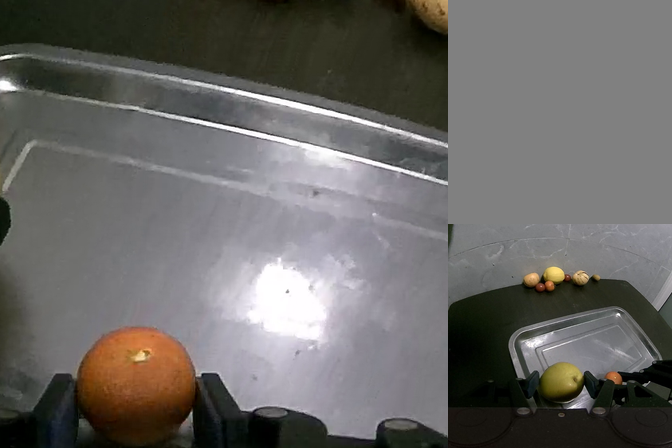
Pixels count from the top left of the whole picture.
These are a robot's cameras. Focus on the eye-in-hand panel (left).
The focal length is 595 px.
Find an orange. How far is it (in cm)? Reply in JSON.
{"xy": [136, 385], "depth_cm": 14.0}
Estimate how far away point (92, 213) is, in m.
0.245
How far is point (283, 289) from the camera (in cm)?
22.5
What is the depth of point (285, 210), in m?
0.247
